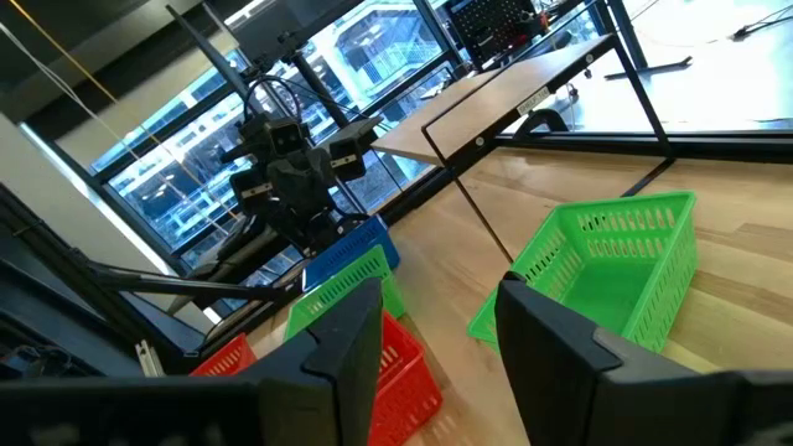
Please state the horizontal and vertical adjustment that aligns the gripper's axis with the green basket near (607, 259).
Move 16.4 cm right and 9.5 cm down.

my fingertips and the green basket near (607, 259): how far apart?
The green basket near (607, 259) is 28.9 cm away.

